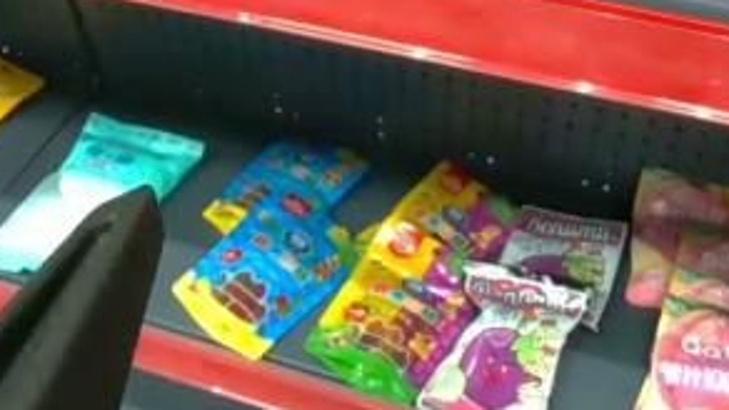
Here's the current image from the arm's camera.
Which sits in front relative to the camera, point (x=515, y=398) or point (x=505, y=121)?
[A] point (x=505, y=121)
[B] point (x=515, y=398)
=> [B]
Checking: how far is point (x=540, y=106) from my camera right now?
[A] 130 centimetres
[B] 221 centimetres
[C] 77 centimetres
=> [C]
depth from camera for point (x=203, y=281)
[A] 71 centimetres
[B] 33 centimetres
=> [A]
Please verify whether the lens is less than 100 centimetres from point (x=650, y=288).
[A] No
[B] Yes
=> [B]
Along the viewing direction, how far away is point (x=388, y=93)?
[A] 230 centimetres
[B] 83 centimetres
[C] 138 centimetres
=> [B]
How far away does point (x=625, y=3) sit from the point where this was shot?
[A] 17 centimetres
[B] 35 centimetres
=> [B]
